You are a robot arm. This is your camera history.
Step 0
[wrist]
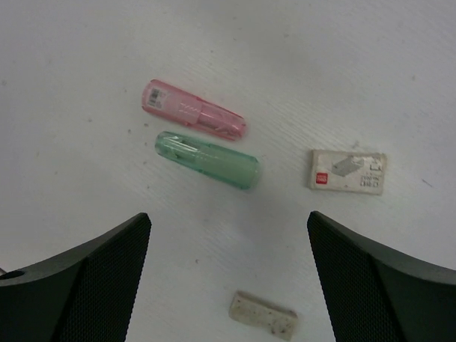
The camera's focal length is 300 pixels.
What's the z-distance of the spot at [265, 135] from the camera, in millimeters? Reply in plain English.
Maybe 237 mm.
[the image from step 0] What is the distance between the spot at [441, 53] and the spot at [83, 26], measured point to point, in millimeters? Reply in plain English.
Best guess: 286 mm.
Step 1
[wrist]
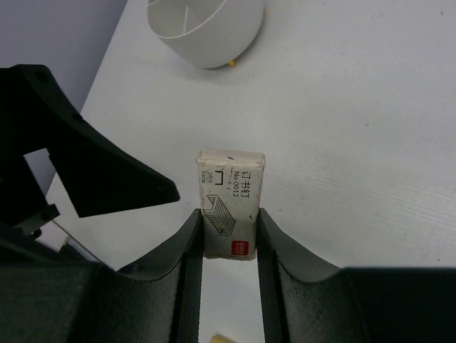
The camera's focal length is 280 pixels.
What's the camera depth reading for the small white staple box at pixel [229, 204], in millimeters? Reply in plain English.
130 mm or so.
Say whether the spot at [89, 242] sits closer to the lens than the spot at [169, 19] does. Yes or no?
No.
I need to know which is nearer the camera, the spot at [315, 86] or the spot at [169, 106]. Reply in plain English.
The spot at [315, 86] is in front.
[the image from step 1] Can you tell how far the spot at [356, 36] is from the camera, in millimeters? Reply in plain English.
330 mm, roughly.
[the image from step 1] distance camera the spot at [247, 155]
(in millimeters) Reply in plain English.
About 129 mm.
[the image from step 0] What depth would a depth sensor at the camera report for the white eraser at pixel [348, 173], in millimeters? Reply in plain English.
That's 216 mm.
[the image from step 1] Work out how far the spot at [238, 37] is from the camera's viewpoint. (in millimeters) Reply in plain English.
360 mm, roughly.
